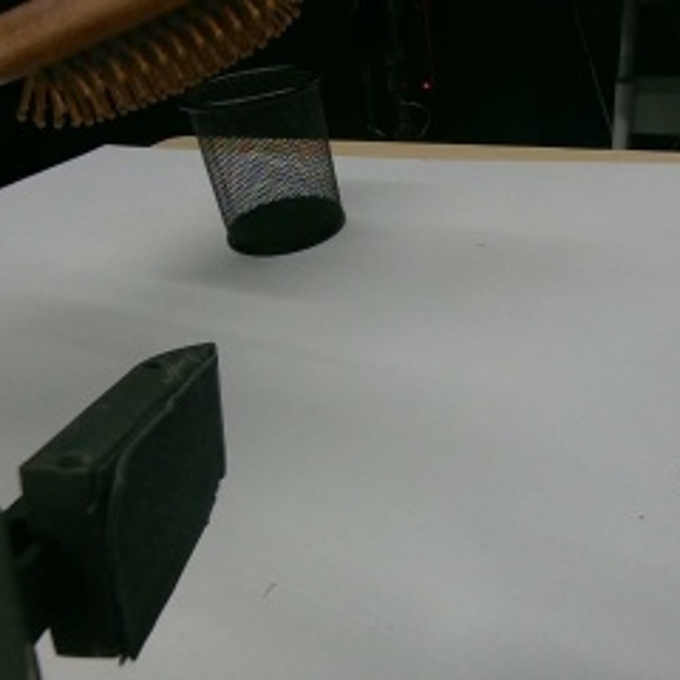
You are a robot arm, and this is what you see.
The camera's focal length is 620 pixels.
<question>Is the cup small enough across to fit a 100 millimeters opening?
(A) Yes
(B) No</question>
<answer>A</answer>
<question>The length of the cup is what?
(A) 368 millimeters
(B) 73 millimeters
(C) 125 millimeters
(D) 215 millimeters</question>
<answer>C</answer>
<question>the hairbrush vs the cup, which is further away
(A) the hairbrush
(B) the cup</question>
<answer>B</answer>
